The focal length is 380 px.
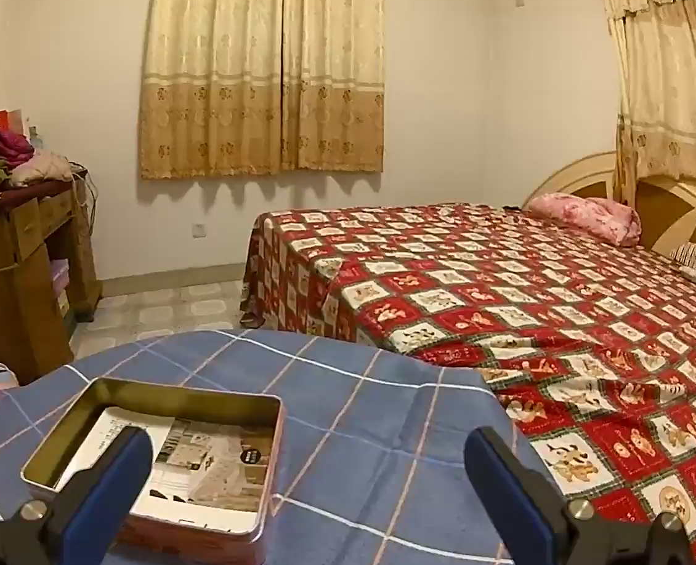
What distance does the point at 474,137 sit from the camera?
2712 mm

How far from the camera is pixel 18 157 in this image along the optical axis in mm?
1030

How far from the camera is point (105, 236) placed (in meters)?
1.899

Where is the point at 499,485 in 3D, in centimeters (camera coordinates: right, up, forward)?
(4.2, -5.2, 8.3)

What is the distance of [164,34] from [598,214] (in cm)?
248.9

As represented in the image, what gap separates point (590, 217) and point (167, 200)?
2324 mm

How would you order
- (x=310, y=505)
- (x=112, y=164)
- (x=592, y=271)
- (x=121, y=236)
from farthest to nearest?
1. (x=121, y=236)
2. (x=112, y=164)
3. (x=592, y=271)
4. (x=310, y=505)

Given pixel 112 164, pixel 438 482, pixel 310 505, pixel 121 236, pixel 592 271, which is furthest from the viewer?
pixel 121 236

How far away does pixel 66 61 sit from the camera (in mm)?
1420

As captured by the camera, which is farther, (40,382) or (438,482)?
(40,382)

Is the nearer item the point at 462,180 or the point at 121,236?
the point at 121,236

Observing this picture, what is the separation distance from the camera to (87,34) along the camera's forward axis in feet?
4.669

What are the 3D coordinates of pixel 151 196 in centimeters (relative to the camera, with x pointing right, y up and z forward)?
(-112.9, 53.4, 195.5)

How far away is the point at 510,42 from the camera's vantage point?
2.281 metres

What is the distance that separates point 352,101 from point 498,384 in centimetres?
219.1

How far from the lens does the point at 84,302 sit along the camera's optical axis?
1.637 m

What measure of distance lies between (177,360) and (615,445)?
20.91 inches

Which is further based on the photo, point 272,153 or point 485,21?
point 485,21

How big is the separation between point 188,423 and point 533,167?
8.870 ft

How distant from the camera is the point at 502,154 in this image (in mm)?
2621

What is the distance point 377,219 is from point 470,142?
5.927ft

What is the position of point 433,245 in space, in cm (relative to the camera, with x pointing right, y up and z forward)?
(25.1, 11.1, 108.0)

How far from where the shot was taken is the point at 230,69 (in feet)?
6.037
